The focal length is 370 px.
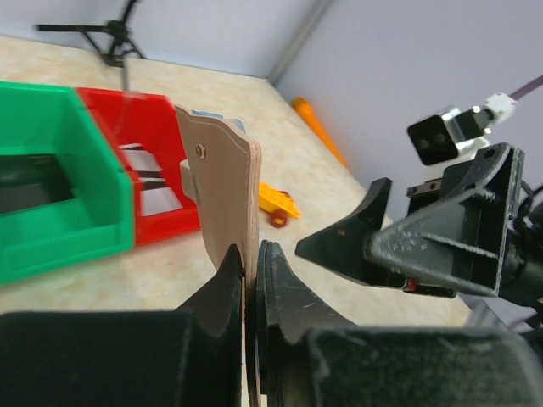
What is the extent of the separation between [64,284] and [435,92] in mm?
750

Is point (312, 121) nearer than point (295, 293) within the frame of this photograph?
No

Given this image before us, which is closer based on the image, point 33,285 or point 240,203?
point 240,203

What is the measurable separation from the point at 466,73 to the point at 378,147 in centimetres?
22.5

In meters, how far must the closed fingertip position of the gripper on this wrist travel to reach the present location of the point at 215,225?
0.020

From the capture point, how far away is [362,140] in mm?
876

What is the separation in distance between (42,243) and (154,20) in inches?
20.12

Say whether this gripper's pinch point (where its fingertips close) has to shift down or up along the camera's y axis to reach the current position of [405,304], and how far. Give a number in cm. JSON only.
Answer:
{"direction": "down", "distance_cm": 14.6}

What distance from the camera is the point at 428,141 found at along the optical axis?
320 mm

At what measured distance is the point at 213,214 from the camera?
151 millimetres

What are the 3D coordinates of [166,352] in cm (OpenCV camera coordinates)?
(-1.0, 1.4, 3.5)

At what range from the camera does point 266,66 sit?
3.109 ft

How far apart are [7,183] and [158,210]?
0.154m

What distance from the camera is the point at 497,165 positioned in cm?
23.2

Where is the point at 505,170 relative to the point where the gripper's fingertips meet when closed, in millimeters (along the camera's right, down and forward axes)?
(155, -40, 89)

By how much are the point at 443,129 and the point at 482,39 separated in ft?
1.742

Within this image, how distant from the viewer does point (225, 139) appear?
0.124m

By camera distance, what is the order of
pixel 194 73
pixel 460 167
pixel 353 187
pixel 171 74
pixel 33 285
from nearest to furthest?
pixel 460 167 → pixel 33 285 → pixel 171 74 → pixel 194 73 → pixel 353 187

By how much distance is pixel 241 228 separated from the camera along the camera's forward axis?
0.123 meters

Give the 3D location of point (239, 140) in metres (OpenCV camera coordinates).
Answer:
(-0.010, -0.020, 0.114)

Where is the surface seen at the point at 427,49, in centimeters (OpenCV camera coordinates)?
(31.9, -31.6, 76.1)

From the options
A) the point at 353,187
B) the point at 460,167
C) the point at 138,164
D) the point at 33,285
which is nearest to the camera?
the point at 460,167

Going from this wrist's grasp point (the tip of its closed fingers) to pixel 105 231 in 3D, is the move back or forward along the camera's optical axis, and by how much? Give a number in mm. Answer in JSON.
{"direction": "forward", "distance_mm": 175}

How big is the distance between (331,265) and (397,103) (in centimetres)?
62.4

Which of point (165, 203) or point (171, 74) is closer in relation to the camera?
point (165, 203)

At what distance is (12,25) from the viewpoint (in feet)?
1.672

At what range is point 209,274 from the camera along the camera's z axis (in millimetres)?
422
